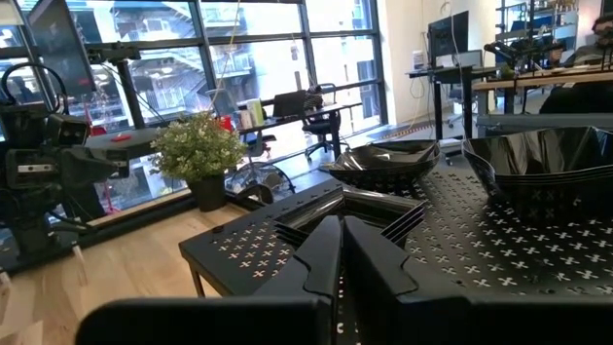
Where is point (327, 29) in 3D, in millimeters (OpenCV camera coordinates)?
(293, -1987, 4390)

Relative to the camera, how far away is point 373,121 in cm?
484.4

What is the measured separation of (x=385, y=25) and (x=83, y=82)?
14.036ft

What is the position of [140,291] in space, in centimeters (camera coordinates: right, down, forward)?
(-23.9, 17.2, 45.6)

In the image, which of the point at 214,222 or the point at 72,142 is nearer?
the point at 72,142

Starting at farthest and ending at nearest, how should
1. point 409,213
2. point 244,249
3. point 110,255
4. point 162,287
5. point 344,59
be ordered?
point 344,59 > point 110,255 > point 162,287 > point 244,249 > point 409,213

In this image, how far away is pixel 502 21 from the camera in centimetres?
408.0

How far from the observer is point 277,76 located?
414.1 cm

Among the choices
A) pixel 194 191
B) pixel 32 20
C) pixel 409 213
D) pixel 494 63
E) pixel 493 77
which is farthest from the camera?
pixel 494 63

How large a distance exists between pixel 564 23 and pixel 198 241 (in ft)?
15.309

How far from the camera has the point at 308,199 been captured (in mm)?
282

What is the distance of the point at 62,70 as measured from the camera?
1.163 m

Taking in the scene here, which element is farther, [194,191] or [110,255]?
[194,191]

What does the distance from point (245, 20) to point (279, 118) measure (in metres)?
1.840

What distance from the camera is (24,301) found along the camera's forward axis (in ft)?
1.576

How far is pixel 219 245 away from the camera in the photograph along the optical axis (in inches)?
8.83

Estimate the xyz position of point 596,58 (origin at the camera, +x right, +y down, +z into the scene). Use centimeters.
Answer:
(224.7, -87.8, 237.0)

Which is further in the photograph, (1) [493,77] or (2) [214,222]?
(1) [493,77]

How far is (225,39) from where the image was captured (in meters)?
3.825

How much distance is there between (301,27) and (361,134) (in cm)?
171.3

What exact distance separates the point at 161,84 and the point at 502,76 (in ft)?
11.191

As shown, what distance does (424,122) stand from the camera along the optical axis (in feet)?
16.100

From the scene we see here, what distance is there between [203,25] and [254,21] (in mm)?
633
